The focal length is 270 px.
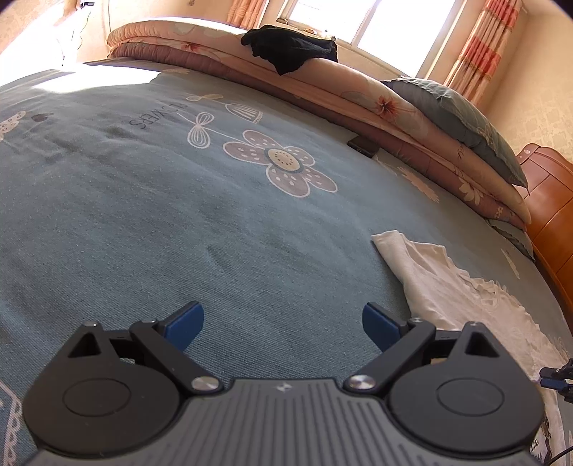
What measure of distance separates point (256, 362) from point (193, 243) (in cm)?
10.7

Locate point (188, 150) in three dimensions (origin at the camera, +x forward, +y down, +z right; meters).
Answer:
(0.304, -0.114, -0.118)

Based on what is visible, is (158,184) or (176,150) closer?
(158,184)

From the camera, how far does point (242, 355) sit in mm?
156

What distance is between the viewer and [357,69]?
1.92m

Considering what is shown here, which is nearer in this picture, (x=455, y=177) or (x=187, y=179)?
(x=187, y=179)

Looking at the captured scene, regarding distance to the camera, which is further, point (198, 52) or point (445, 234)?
point (198, 52)

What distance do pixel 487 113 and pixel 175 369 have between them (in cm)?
287.6

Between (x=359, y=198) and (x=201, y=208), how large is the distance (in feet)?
0.83

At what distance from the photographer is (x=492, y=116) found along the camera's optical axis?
5.523ft

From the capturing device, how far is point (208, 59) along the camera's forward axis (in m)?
0.69

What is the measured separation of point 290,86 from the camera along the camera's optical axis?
72.7 cm

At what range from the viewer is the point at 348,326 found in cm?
20.5

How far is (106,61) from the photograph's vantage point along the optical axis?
591mm

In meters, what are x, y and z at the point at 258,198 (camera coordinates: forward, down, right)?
(0.290, -0.047, -0.027)

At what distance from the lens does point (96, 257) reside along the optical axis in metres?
0.16

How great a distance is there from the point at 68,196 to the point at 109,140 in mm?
117
